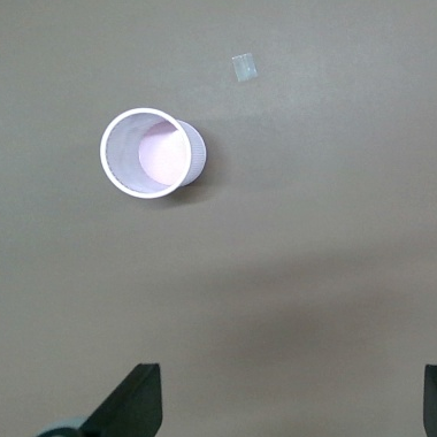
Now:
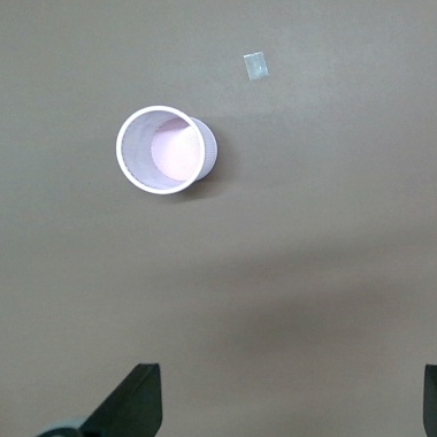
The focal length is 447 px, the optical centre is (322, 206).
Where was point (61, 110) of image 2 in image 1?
[46, 115]
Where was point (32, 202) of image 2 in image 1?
[18, 209]
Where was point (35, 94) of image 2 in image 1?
[19, 99]
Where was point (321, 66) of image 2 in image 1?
[311, 66]
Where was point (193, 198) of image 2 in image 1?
[183, 202]
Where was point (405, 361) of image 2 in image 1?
[402, 367]
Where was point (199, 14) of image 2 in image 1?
[186, 15]
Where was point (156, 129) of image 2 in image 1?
[144, 132]
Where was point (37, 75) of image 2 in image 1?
[21, 79]
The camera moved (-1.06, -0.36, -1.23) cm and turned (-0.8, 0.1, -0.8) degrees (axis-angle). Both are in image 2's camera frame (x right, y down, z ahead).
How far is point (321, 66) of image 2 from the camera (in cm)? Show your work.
Same point in image 1: (311, 66)
Lens distortion: small
With the camera's turn undone = (311, 66) rotated by (0.8, -0.1, 0.8) degrees = (312, 59)
Parallax in x = 312 − 321 = -9 px, too small to triangulate
Estimated depth ≈ 54.3 cm
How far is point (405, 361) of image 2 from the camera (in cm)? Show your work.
Same point in image 1: (402, 367)
Lens distortion: small
With the camera's turn undone = (402, 367) rotated by (0.8, -0.1, 0.8) degrees = (399, 361)
Parallax in x = 399 − 405 = -6 px, too small to triangulate
Estimated depth ≈ 60.3 cm
